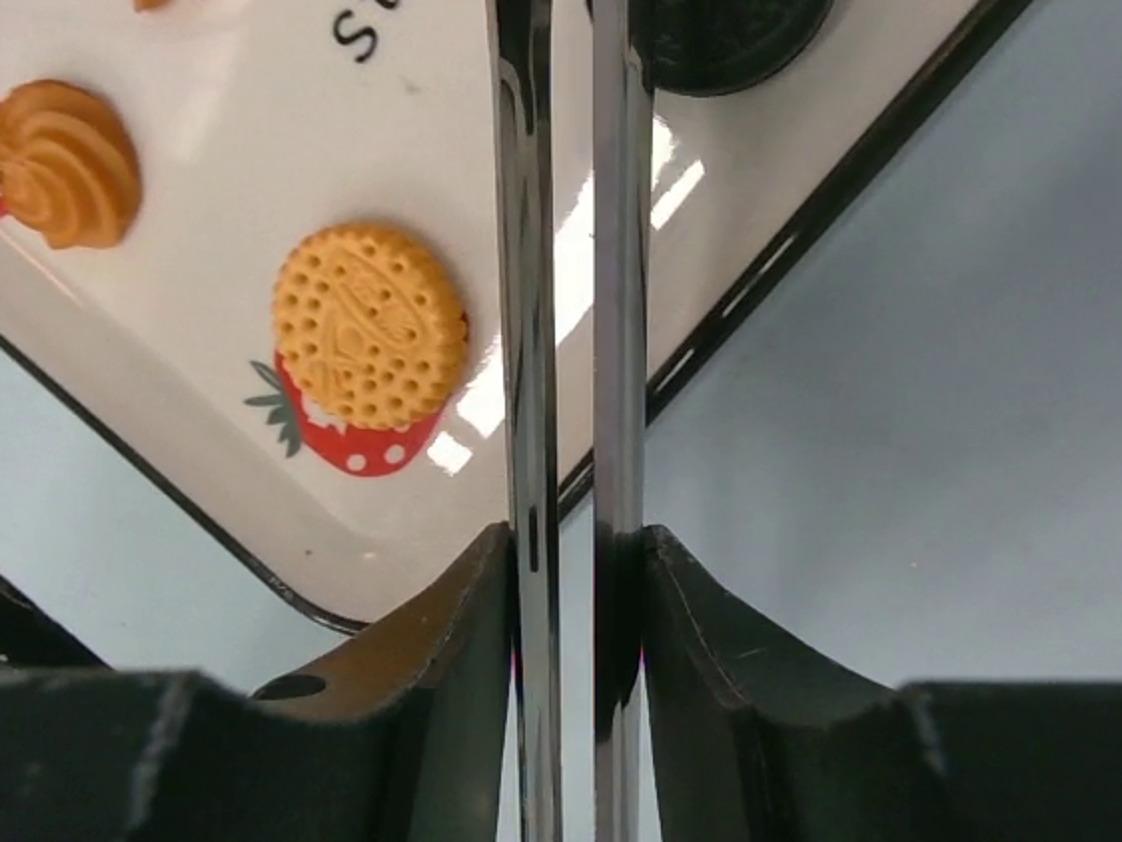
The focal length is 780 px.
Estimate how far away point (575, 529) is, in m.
0.186
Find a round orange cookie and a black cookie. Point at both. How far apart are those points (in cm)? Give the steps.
Round orange cookie: pixel (368, 324), depth ≈ 17.9 cm
Black cookie: pixel (723, 18), depth ≈ 13.6 cm
Gap across the image ≈ 8.7 cm
Depth gap = 17.9 - 13.6 = 4.3 cm
Straight-line distance = sqrt(gap across the image^2 + depth gap^2) = sqrt(8.7^2 + 4.3^2) = 9.7 cm
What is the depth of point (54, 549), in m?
0.260
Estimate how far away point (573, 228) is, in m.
0.166
